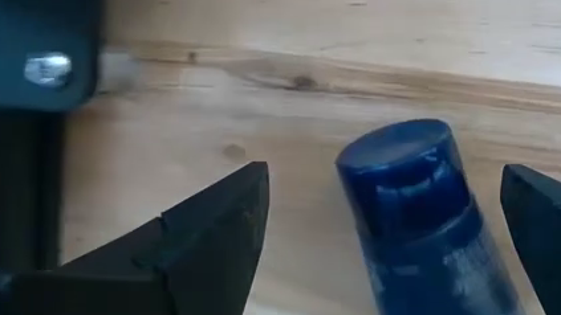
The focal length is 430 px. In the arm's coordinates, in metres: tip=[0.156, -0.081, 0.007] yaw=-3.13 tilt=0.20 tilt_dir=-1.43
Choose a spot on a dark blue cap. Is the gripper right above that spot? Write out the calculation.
Dark blue cap: at (401, 172)
Where the gripper would land: (383, 185)
Offset right in the image ≈ 0.003 m
Offset up in the image ≈ 0.006 m
Image right, in the arm's axes = (cos(yaw), sin(yaw)) = (cos(-3.13), sin(-3.13)) = (-1.000, -0.012)
Image up, in the arm's axes = (-sin(yaw), cos(yaw)) = (0.012, -1.000)
Move = offset right × image right + offset up × image up = 0.003 × (-1.000, -0.012) + 0.006 × (0.012, -1.000) = (-0.003, -0.006) m
Target = tip + move = (0.156, -0.081) + (-0.003, -0.006) = (0.153, -0.087) m
Distance to move = √((-0.003)² + (-0.006)²) = 0.007 m
Lined up (within 0.02 m)? 0.007 < 0.02, so yes
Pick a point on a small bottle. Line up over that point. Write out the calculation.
Small bottle: at (439, 278)
Where the gripper would land: (383, 185)
Offset right in the image ≈ 0.012 m
Offset up in the image ≈ -0.019 m
Image right, in the arm's axes = (cos(yaw), sin(yaw)) = (cos(-3.13), sin(-3.13)) = (-1.000, -0.012)
Image up, in the arm's axes = (-sin(yaw), cos(yaw)) = (0.012, -1.000)
Move = offset right × image right + offset up × image up = 0.012 × (-1.000, -0.012) + (-0.019) × (0.012, -1.000) = (-0.012, 0.019) m
Target = tip + move = (0.156, -0.081) + (-0.012, 0.019) = (0.144, -0.062) m
Distance to move = √((-0.012)² + 0.019²) = 0.022 m
Lined up before the move (within 0.02 m)? 0.022 ≥ 0.02, so no
